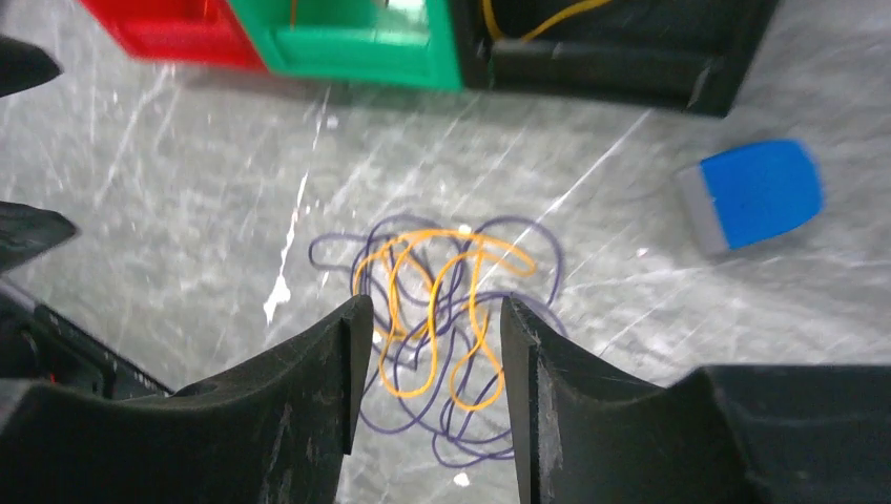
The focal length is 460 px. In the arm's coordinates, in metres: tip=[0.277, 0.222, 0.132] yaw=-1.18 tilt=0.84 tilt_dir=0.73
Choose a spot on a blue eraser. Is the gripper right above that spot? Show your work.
Blue eraser: at (752, 189)
Where the gripper would land: (518, 265)
Error right in the picture ≈ 0.109 m
Error up in the picture ≈ 0.042 m
Picture right, in the arm's axes = (cos(yaw), sin(yaw)) = (cos(-1.18), sin(-1.18)) = (0.381, -0.925)
Picture up, in the arm's axes = (-sin(yaw), cos(yaw)) = (0.925, 0.381)
Move = error right × picture right + error up × picture up = 0.109 × (0.381, -0.925) + 0.042 × (0.925, 0.381) = (0.080, -0.085) m
Target = tip + move = (0.277, 0.222) + (0.080, -0.085) = (0.357, 0.137) m
Length of the move = √(0.080² + (-0.085)²) = 0.117 m
Lined up (within 0.02 m)? 0.117 ≥ 0.02, so no
